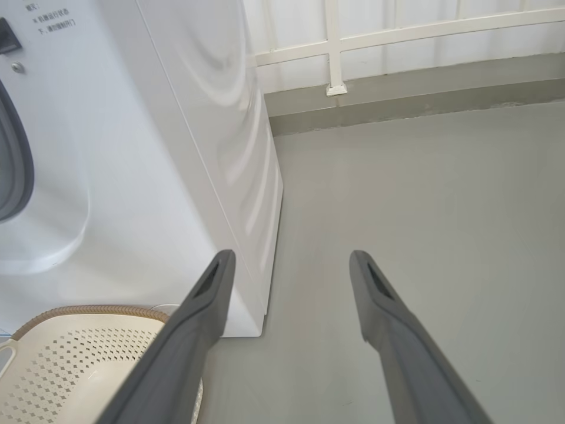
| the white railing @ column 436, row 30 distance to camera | 1001 millimetres |
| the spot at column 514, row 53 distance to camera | 1108 millimetres |
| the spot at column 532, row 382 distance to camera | 365 millimetres |
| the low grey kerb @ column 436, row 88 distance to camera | 988 millimetres |
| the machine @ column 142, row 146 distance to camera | 246 millimetres |
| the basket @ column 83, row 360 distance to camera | 478 millimetres |
